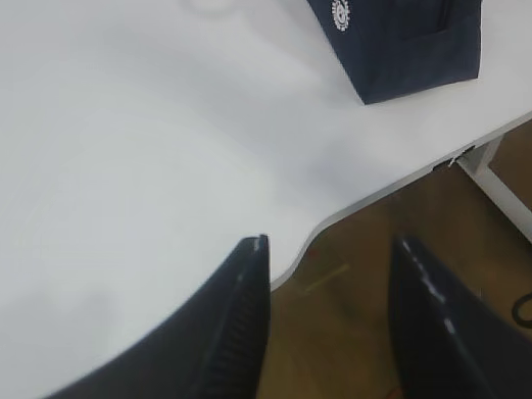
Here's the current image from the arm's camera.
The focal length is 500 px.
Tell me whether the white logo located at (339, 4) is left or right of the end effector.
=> right
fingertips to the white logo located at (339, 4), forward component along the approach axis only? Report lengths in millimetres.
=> 419 millimetres
